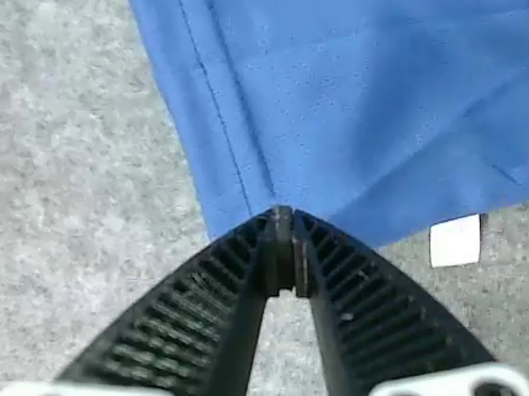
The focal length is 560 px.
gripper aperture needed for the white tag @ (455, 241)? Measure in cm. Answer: 1.5 centimeters.
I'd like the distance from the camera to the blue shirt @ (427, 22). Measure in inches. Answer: 6.0 inches.
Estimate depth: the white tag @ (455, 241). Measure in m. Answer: 0.164 meters.
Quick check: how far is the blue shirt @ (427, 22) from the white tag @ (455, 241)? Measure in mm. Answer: 64 millimeters.
